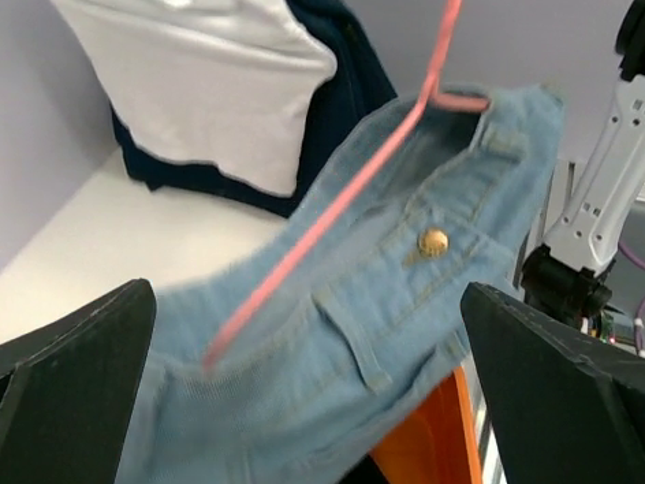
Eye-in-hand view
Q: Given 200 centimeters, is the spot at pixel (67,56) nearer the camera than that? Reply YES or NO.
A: YES.
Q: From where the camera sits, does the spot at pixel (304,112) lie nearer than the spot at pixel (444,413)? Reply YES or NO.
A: NO.
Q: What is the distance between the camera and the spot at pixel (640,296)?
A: Around 68.8 centimeters.
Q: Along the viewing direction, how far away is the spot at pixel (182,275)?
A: Around 78.8 centimeters.
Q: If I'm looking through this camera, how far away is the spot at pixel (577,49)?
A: Around 69.8 centimeters.
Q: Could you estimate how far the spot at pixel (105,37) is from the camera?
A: Around 67.3 centimeters.
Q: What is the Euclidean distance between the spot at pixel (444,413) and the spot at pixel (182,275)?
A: Around 45.0 centimeters.
